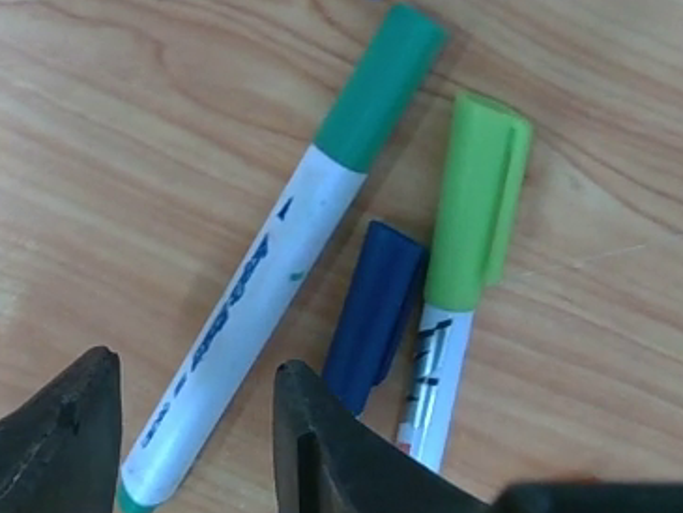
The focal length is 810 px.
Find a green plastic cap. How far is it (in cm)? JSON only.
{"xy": [406, 42], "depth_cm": 14.5}
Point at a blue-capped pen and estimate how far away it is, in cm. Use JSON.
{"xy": [384, 283], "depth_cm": 16.0}
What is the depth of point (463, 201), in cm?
15.3
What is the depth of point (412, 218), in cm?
16.5
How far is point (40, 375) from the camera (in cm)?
18.3
